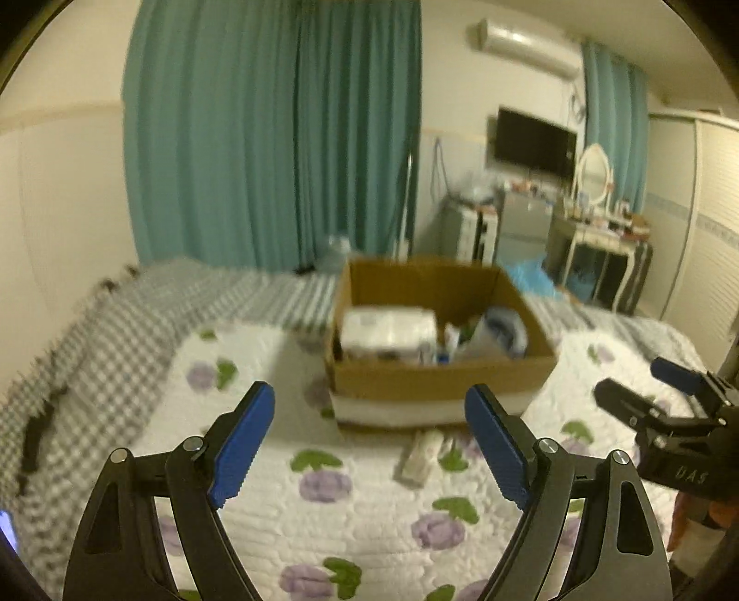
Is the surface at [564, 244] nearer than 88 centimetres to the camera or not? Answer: No.
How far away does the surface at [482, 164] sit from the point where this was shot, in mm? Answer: Roughly 1765 millimetres.
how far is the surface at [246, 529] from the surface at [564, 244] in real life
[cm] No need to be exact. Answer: Roughly 233 centimetres.
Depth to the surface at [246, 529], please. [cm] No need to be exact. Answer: Roughly 18 centimetres.
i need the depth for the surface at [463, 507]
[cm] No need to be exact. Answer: Roughly 20 centimetres.
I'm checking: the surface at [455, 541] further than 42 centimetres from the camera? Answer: No.
